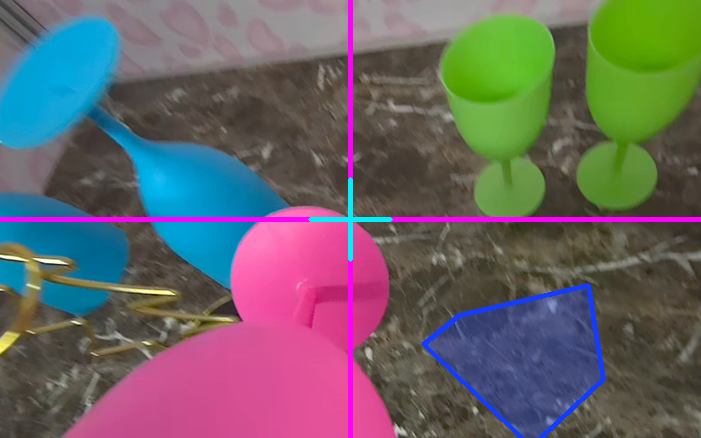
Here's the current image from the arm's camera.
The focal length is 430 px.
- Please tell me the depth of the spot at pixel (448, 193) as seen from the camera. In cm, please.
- 48.6cm
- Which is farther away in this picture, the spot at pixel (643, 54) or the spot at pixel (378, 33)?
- the spot at pixel (378, 33)
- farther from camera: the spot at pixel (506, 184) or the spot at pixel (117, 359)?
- the spot at pixel (117, 359)
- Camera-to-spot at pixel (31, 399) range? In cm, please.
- 59.2cm
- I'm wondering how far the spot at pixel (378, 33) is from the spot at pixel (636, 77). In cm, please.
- 45.1cm
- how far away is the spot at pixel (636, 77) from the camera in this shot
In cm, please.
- 27.7cm
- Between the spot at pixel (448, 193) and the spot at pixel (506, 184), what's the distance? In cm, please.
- 6.5cm
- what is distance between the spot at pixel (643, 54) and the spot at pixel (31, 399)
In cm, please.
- 77.6cm
